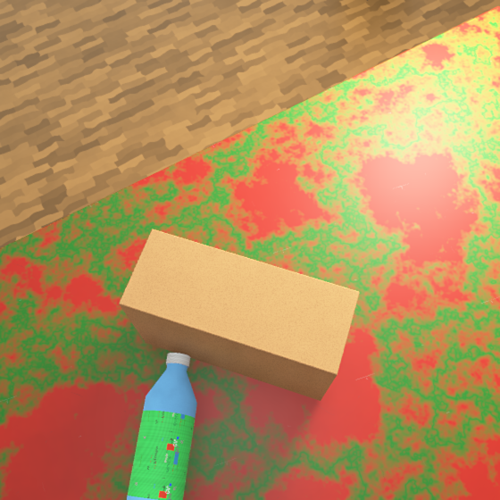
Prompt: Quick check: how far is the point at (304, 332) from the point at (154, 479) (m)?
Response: 0.24

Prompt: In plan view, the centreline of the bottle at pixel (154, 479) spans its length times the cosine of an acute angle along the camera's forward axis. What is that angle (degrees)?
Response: 8

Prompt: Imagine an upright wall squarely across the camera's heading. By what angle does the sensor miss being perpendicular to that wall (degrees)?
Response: 24

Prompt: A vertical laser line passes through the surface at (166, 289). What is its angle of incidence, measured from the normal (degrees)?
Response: 0

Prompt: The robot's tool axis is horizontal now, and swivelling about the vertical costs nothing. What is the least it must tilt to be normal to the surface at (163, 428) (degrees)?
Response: 87

